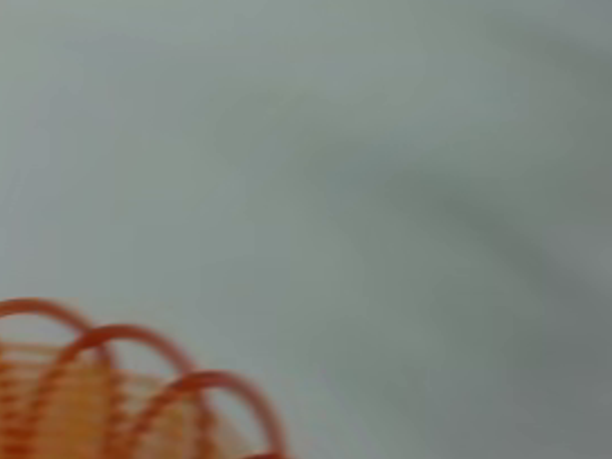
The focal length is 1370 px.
Q: how far is the point at (563, 412) from the point at (338, 194) in real life
(in mm) No need to be exact.
A: ~123 millimetres
Q: Which one's nearer, the point at (570, 3) or the basket located at (205, 424)? (Use N/A if it's out of view.)
A: The basket located at (205, 424)
